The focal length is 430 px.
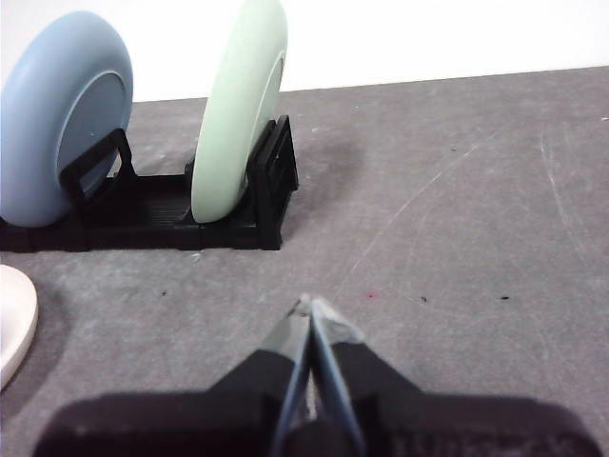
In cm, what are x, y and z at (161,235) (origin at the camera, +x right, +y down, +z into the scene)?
(-13.2, 0.7, 37.7)

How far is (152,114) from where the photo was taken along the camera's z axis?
2.359 feet

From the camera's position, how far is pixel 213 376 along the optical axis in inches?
10.38

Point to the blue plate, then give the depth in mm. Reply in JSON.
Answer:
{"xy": [62, 114], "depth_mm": 325}

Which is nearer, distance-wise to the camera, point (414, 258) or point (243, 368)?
point (243, 368)

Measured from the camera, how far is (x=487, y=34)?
66.7 centimetres

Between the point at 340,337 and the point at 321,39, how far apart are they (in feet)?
2.253

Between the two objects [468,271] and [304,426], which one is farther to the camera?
[468,271]

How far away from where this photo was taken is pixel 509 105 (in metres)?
0.578

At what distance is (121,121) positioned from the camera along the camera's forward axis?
44.4 cm

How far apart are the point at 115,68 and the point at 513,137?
16.62 inches

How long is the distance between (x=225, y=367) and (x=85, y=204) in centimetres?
22.0

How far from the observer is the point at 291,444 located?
94 millimetres

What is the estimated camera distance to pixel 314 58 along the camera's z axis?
72.2 centimetres

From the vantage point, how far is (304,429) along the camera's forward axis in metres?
0.152

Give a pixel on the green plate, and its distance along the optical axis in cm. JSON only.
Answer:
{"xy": [238, 105], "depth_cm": 27.6}

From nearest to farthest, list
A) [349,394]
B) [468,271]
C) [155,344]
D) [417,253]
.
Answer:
[349,394] → [155,344] → [468,271] → [417,253]

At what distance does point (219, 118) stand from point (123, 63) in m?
0.188

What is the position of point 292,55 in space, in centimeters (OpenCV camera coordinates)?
(-3.3, -28.9, 72.3)
